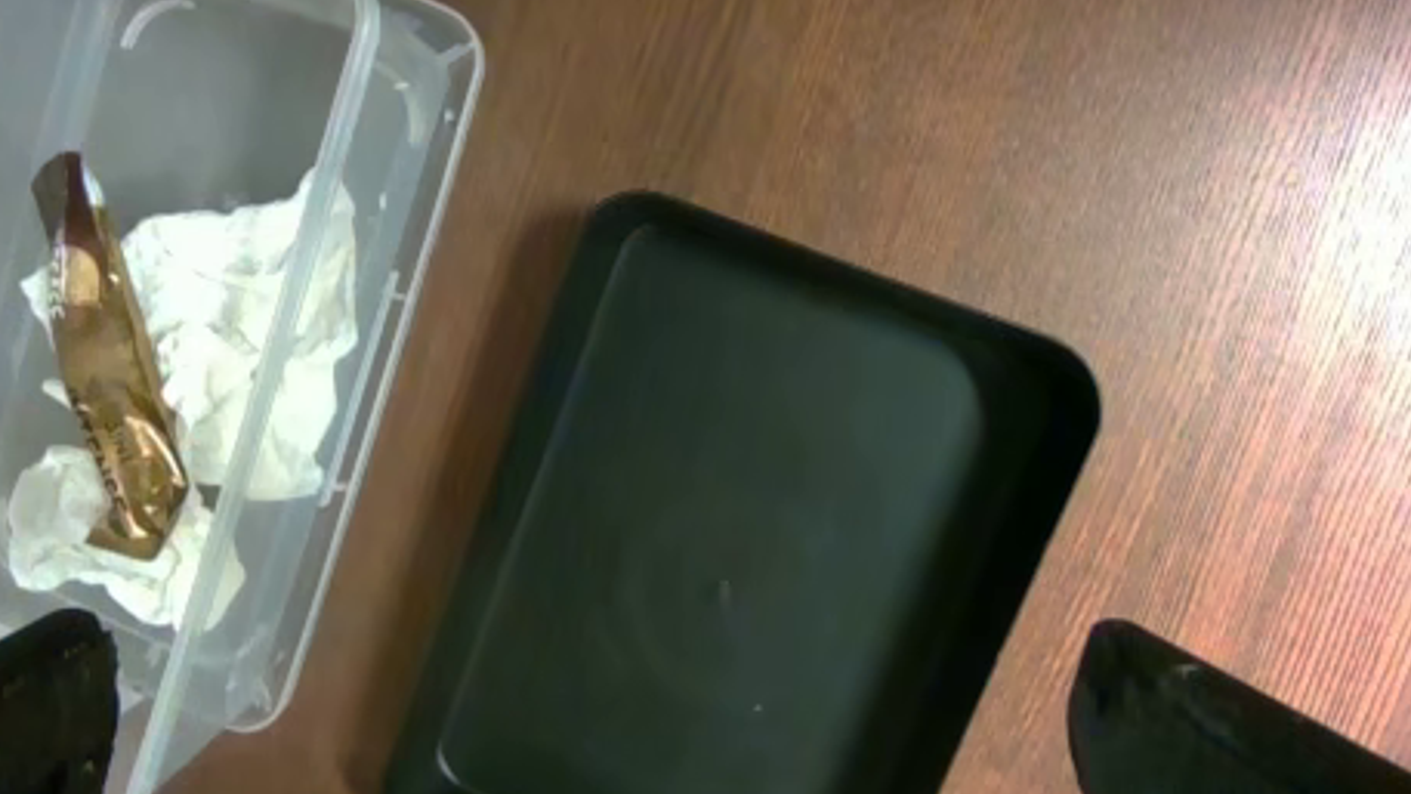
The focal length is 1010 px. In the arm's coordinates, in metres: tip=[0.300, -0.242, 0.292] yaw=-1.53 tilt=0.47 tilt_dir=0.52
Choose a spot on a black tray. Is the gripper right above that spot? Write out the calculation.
Black tray: at (798, 446)
Going straight down, the gripper lands at: (771, 381)
Error right in the picture ≈ 0.010 m
Error up in the picture ≈ -0.024 m
Picture right, in the arm's axes = (cos(yaw), sin(yaw)) = (cos(-1.53), sin(-1.53)) = (0.041, -0.999)
Picture up, in the arm's axes = (-sin(yaw), cos(yaw)) = (0.999, 0.041)
Move = error right × picture right + error up × picture up = 0.010 × (0.041, -0.999) + (-0.024) × (0.999, 0.041) = (-0.024, -0.011) m
Target = tip + move = (0.300, -0.242) + (-0.024, -0.011) = (0.276, -0.253) m
Distance to move = √((-0.024)² + (-0.011)²) = 0.026 m
Lined up (within 0.02 m)? 0.026 ≥ 0.02, so no
